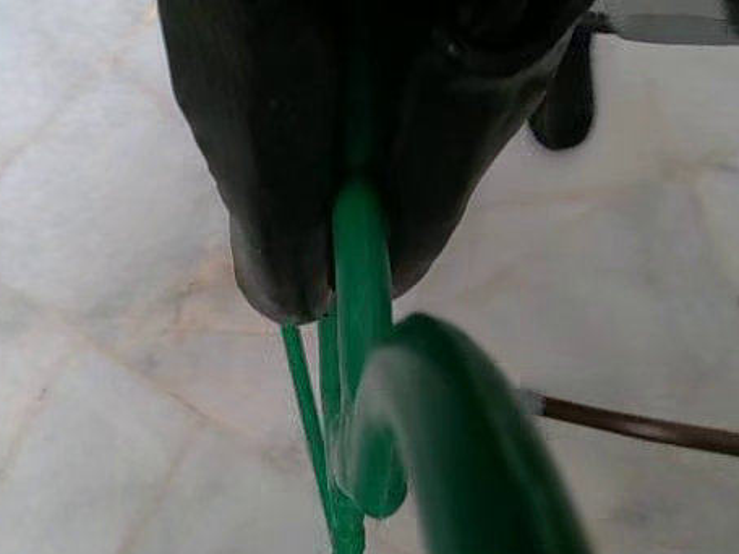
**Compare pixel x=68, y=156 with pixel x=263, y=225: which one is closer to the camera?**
pixel x=263, y=225

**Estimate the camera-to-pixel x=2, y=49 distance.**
about 24.0 in

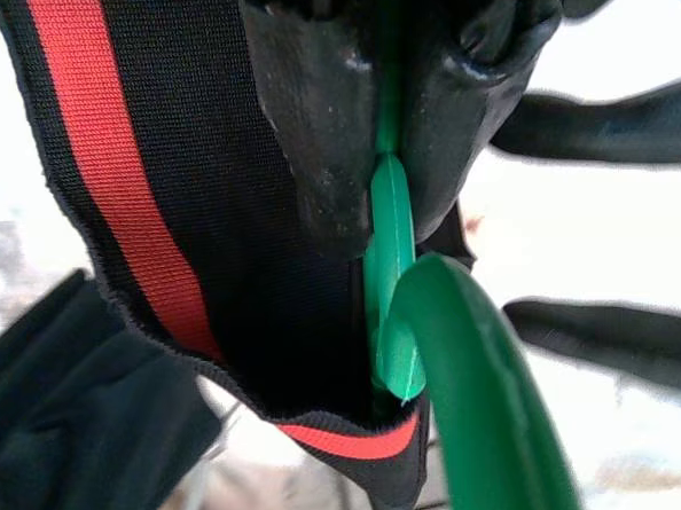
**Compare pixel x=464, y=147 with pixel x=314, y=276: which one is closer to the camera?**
pixel x=464, y=147

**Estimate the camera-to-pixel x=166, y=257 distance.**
about 3.9 in

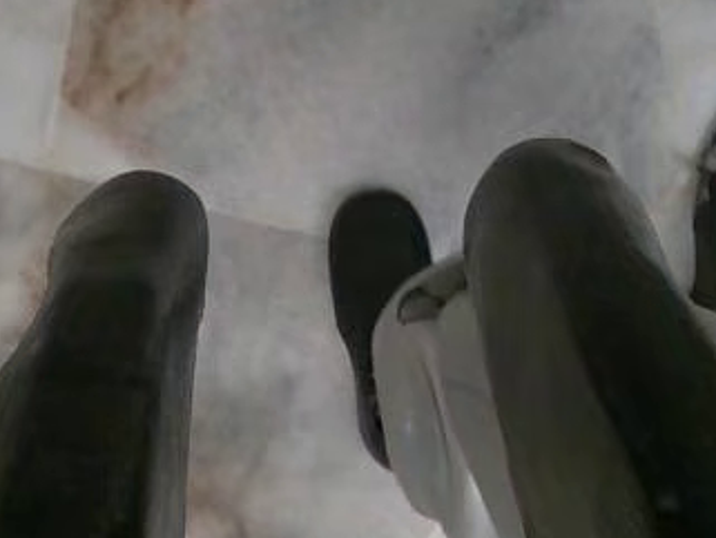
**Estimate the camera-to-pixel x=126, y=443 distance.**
about 2.4 in

